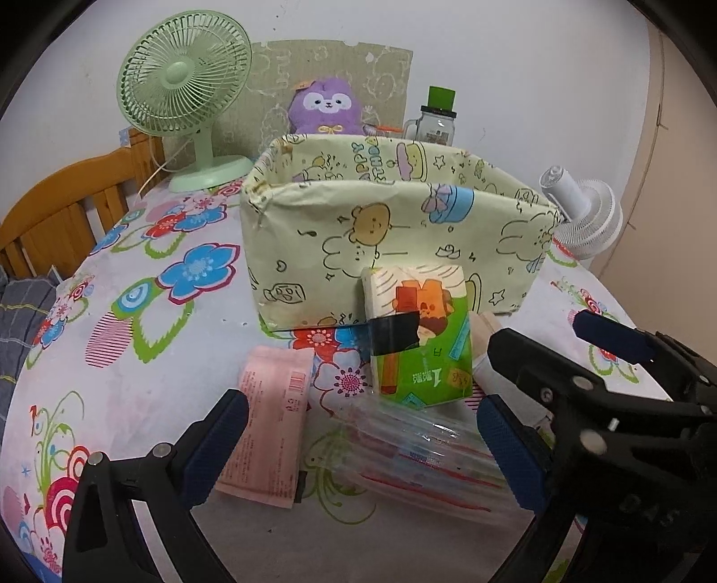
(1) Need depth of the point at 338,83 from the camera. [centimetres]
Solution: around 42 centimetres
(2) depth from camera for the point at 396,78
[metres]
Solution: around 0.44 metres
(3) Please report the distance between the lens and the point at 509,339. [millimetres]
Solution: around 97 millimetres
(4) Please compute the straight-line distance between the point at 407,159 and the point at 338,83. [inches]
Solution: around 15 inches
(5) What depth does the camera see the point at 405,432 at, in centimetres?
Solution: around 11 centimetres
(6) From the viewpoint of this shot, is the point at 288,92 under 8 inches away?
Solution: nope
